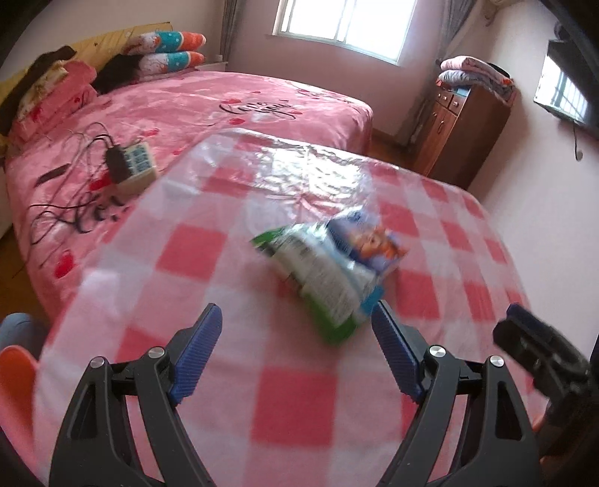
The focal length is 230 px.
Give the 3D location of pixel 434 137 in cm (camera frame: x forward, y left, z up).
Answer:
(133.5, -101.5, 78.7)

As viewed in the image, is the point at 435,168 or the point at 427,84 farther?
the point at 427,84

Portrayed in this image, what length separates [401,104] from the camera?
187.7cm

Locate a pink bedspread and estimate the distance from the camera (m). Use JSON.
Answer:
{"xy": [225, 97], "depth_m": 0.809}

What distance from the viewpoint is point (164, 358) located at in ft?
0.22

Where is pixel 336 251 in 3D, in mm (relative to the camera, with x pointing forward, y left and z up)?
(184, -33, -6)

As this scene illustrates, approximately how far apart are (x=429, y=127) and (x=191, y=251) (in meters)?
2.00

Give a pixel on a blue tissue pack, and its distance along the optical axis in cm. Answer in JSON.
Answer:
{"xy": [371, 240], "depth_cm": 20.7}

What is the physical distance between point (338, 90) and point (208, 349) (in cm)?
261.1

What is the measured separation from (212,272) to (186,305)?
0.04m

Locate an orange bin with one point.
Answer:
(15, 378)

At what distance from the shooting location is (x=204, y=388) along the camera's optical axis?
12.4 cm

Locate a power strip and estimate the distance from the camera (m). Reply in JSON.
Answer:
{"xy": [137, 165], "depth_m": 0.381}

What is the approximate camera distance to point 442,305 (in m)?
0.20

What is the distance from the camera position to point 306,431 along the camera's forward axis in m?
0.12

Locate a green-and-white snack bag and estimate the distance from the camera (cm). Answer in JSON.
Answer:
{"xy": [322, 285], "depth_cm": 16.5}

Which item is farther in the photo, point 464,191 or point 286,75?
point 286,75

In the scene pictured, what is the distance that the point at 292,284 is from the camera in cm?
17.9

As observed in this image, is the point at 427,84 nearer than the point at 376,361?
No

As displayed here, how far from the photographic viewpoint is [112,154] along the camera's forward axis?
0.31 meters

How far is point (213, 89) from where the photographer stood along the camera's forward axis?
3.018ft

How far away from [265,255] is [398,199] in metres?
0.23

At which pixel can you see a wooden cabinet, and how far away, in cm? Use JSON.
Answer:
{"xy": [461, 131], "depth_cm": 98.8}
